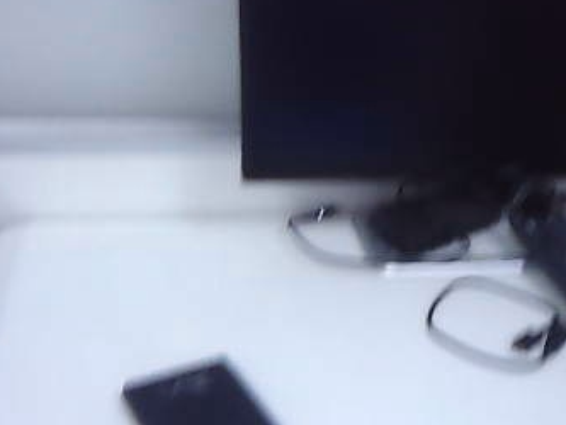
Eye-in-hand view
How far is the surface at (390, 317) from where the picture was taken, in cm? 69.0 cm
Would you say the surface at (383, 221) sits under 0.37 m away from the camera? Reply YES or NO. NO
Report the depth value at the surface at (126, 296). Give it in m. 0.710 m
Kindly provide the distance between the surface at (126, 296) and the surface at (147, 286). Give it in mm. 23 mm
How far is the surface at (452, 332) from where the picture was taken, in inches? 26.3 in
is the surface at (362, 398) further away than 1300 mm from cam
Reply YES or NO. NO
